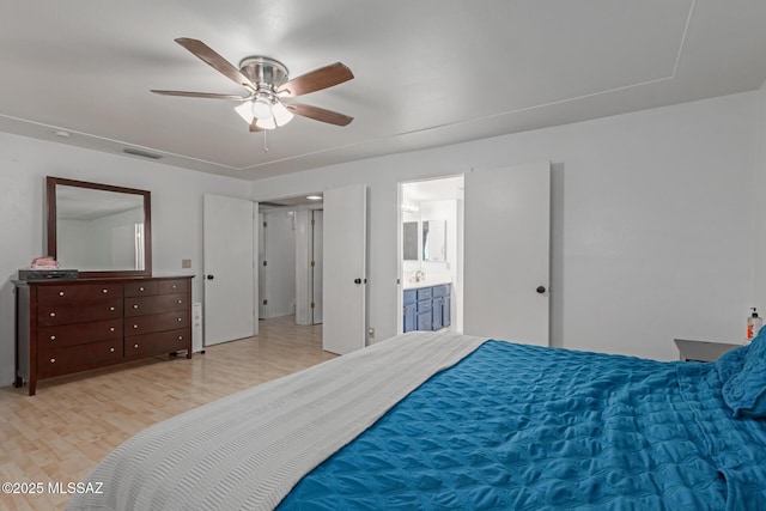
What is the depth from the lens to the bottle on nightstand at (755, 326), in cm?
235.5
